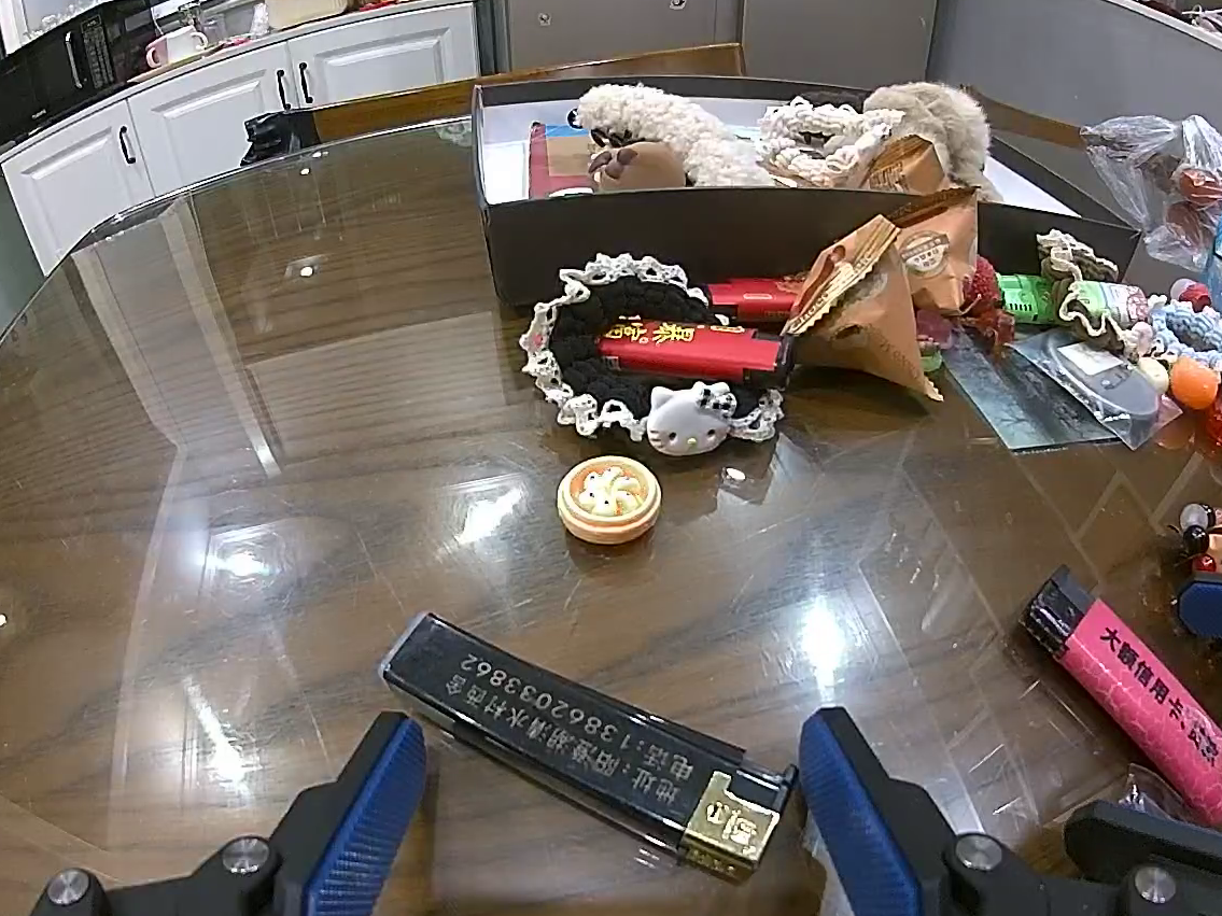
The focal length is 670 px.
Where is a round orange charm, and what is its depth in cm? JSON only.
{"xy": [607, 501], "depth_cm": 15.6}
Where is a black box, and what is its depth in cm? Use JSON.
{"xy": [686, 221], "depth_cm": 20.3}
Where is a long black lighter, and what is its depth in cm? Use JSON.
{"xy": [589, 750], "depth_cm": 11.2}
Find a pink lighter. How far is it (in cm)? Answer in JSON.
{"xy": [1138, 694], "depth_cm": 11.6}
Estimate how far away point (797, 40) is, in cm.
98.7
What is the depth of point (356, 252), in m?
0.265
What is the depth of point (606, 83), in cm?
32.5
